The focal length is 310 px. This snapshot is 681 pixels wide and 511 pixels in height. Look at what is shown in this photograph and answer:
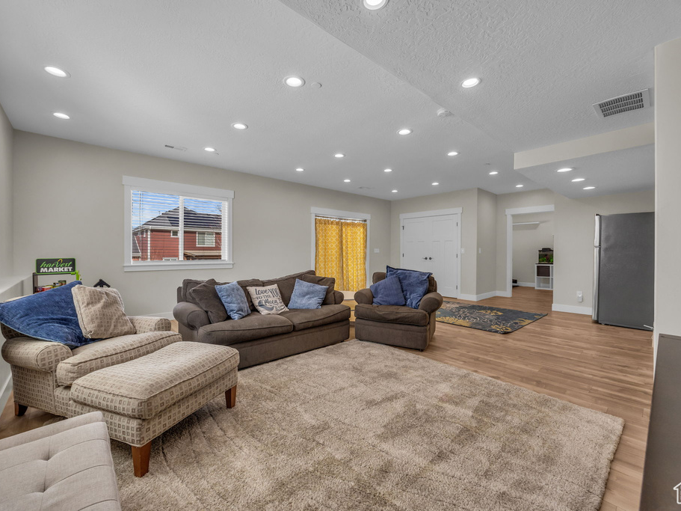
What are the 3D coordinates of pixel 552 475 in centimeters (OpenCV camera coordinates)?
(105, 110, 164)

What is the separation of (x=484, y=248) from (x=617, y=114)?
4570 millimetres

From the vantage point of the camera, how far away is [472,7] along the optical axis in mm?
1646

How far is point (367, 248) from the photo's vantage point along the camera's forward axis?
8.06 metres

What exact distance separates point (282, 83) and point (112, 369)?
7.99 ft

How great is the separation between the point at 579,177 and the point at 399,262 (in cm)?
450

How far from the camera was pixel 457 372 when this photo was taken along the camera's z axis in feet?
9.75

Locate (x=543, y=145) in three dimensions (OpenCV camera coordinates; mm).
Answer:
(2409, -1314, 3903)

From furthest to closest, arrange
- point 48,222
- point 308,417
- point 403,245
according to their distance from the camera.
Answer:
point 403,245, point 48,222, point 308,417

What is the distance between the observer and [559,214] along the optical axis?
6296 millimetres

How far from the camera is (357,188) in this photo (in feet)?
23.6

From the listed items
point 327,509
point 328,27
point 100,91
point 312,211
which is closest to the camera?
point 327,509

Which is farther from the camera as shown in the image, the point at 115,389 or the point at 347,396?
the point at 347,396

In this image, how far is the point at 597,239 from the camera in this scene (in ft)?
16.9

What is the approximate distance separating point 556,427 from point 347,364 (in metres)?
1.65

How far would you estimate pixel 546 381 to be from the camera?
9.31 ft

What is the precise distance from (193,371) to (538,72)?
9.96ft

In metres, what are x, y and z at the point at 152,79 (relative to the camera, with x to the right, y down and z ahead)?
(-1.57, -1.46, 2.54)

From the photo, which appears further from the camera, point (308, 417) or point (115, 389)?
point (308, 417)

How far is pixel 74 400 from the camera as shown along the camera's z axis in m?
1.60

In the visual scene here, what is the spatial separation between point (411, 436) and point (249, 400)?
3.84 feet

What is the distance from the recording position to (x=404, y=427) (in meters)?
2.02

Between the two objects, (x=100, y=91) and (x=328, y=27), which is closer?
(x=328, y=27)
